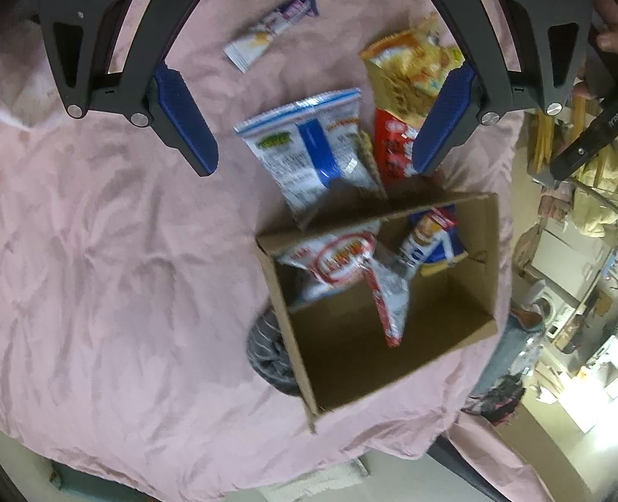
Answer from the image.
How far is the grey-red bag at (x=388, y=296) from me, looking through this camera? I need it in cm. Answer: 25.3
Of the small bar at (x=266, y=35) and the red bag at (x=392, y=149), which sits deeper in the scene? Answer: red bag
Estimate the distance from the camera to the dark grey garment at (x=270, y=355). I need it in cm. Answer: 31.7
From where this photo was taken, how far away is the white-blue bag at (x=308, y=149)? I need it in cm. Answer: 19.2
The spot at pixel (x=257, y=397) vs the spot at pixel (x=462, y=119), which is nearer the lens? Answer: spot at pixel (x=462, y=119)
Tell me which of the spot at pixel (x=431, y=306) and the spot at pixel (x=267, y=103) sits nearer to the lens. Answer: spot at pixel (x=267, y=103)
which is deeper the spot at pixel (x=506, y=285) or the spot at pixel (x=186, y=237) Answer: spot at pixel (x=506, y=285)
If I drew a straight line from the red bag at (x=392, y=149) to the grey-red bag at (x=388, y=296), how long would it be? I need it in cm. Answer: 14.8
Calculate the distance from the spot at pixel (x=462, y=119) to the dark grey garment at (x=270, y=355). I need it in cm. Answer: 32.4
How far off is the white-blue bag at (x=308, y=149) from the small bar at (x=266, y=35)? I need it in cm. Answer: 9.9
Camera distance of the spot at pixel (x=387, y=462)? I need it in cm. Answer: 111.2
